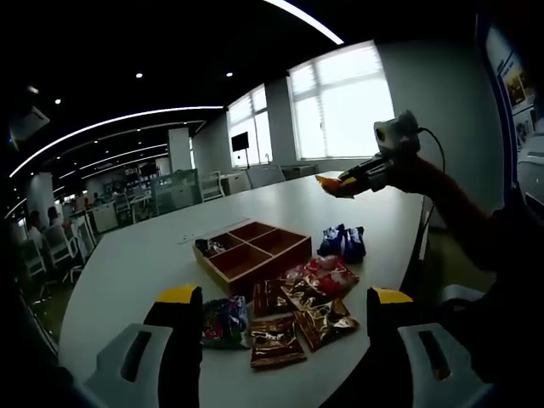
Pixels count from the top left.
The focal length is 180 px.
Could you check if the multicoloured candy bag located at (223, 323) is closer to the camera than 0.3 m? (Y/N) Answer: Y
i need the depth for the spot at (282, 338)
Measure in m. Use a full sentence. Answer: The estimated depth of the spot at (282, 338) from the camera is 0.176 m.
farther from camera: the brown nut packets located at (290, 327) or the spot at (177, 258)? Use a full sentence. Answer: Of the two, the brown nut packets located at (290, 327) and the spot at (177, 258), the farther is the spot at (177, 258).
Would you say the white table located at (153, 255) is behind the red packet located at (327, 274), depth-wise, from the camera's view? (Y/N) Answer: Y
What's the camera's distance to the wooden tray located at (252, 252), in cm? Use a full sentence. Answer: The z-distance from the camera to the wooden tray located at (252, 252) is 37.1 cm.
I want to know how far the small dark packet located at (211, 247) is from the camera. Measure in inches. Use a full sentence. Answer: The range from the camera to the small dark packet located at (211, 247) is 13.9 in.
